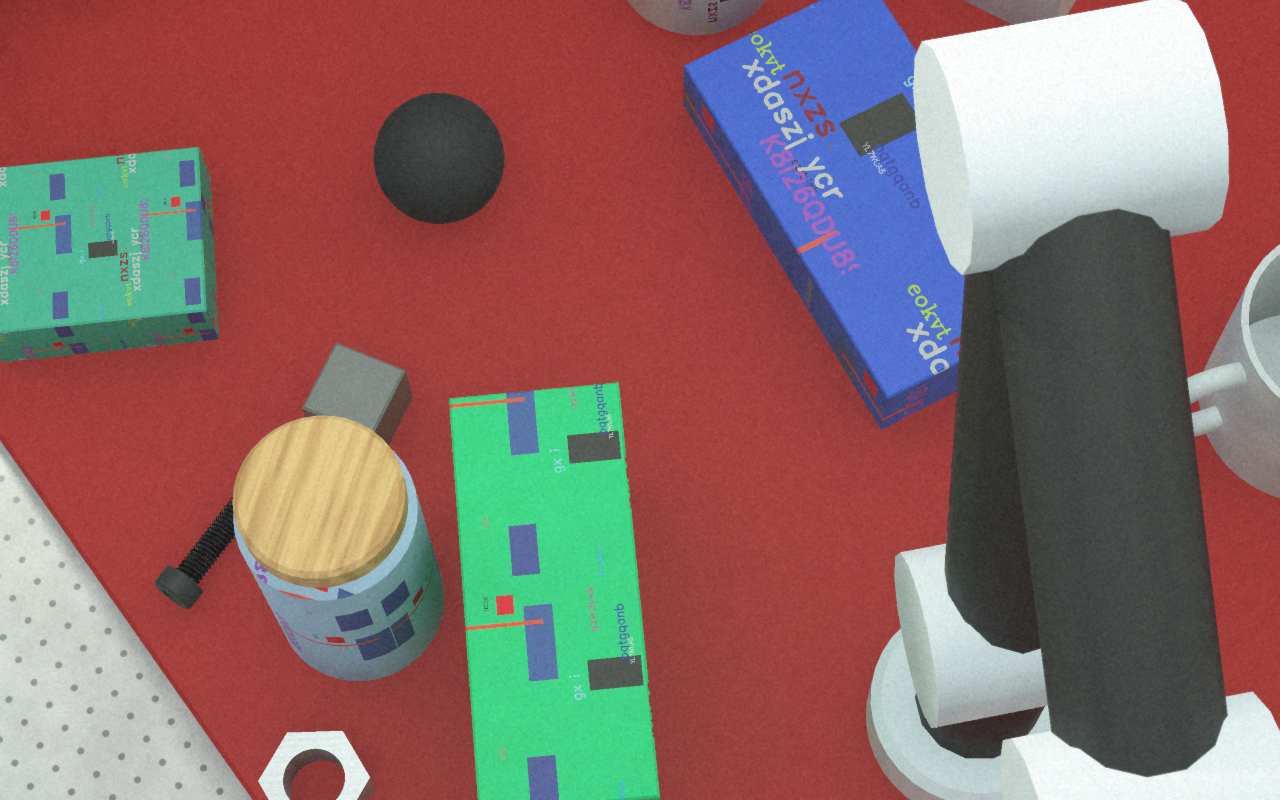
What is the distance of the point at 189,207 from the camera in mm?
1069

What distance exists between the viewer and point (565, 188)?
3.626ft

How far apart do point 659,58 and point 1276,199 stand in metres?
0.281

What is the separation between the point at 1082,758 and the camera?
67.1 cm

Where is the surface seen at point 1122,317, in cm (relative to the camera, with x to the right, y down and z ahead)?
(12.7, -2.2, 65.4)

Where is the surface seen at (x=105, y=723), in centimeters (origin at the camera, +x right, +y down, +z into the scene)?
(-39.8, 24.1, 185.3)

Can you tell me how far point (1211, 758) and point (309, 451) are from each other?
1.234 ft

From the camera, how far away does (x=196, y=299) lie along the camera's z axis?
1053mm

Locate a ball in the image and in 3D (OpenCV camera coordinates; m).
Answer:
(439,158), at (-0.085, -0.102, 1.052)

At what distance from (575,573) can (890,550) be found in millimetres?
172

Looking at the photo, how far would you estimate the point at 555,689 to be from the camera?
91.2 cm

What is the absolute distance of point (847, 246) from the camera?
3.450 ft

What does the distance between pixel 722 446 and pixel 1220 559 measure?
0.699ft

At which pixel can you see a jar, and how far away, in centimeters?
[339, 547], 89.9 centimeters

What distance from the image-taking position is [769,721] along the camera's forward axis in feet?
3.330

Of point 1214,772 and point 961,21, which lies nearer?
point 1214,772

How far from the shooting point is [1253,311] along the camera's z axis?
105.3 cm

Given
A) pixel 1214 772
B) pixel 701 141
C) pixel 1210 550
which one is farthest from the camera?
pixel 701 141

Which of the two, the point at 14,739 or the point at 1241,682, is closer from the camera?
the point at 1241,682
